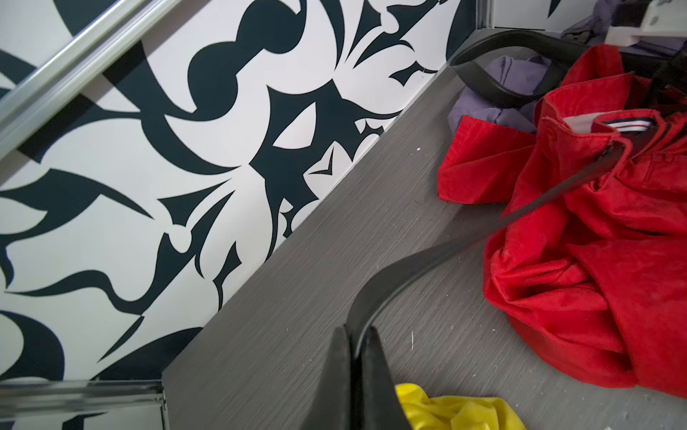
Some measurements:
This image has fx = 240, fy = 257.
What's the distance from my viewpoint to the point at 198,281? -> 499mm.
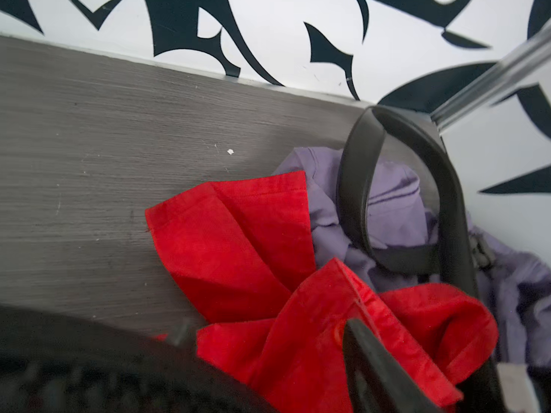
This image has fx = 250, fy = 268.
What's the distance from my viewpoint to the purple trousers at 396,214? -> 320mm.
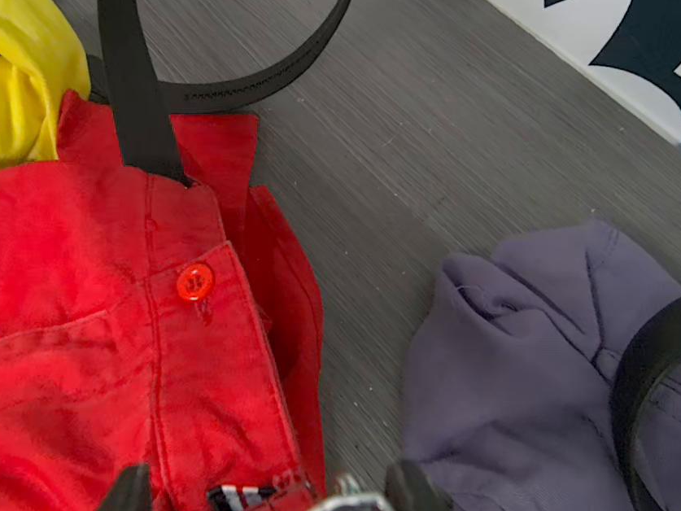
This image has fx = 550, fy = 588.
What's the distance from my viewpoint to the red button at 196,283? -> 209mm.
